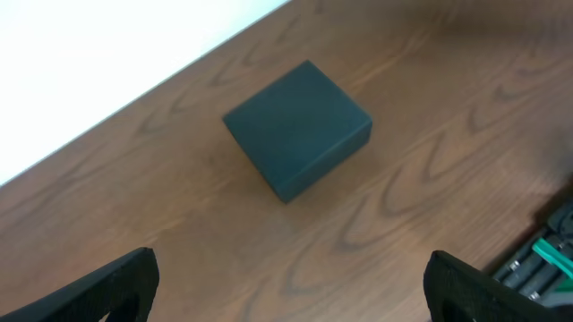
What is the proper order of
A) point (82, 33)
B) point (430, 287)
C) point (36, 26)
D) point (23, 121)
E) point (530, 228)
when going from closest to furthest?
point (430, 287), point (530, 228), point (36, 26), point (82, 33), point (23, 121)

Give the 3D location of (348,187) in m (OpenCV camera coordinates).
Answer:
(0.108, 0.047, 0.528)

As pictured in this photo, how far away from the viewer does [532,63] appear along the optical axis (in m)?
0.58

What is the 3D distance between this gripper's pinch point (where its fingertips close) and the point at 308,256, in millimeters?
413

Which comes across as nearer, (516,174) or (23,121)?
(516,174)

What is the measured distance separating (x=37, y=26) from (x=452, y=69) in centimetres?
81.2

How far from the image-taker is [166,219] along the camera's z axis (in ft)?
1.82

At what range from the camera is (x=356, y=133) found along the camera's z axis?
19.34 inches

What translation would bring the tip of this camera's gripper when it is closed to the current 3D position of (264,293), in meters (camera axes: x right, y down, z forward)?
(-0.039, 0.182, 0.376)

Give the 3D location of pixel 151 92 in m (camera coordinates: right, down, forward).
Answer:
(-0.336, -0.168, 0.708)

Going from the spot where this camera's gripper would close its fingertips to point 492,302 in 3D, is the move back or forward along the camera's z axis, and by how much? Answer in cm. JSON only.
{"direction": "back", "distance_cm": 3.1}

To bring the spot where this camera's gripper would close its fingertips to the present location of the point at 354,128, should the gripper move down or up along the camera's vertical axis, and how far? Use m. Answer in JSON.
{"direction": "up", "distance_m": 0.089}

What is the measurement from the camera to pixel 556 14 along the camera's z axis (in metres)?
0.62

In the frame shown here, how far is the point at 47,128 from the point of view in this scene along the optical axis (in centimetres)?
66.0

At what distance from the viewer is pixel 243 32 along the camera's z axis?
75.0 centimetres

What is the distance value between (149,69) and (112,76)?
8.2 centimetres

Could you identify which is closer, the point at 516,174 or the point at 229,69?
the point at 516,174

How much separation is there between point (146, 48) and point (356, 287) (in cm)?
67.1

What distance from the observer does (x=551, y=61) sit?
575 millimetres

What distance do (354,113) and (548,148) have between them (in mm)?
346

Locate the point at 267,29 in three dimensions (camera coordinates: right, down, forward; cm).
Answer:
(-5.6, -33.9, 74.2)

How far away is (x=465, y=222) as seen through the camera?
472 mm

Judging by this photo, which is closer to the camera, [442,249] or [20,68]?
[442,249]

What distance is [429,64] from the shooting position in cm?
61.6

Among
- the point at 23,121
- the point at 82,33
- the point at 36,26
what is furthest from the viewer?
the point at 23,121

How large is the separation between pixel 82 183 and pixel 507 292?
74.5cm

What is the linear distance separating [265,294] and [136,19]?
24.25 inches
